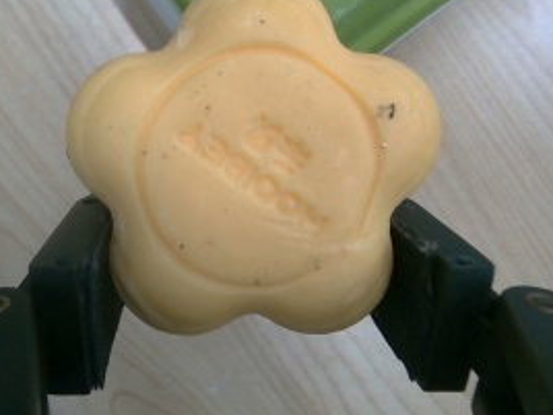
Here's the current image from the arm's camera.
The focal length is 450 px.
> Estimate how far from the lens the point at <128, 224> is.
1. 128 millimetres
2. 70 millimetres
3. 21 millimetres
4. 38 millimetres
2. 70 millimetres
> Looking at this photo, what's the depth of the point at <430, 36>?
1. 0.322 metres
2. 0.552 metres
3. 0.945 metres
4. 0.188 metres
4. 0.188 metres
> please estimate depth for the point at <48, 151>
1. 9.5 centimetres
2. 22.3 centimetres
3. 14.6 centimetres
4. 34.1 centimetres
3. 14.6 centimetres
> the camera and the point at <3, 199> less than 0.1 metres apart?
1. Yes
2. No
2. No
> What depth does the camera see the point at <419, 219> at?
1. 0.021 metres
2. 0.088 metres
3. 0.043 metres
2. 0.088 metres
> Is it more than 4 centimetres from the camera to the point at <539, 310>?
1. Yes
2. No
1. Yes
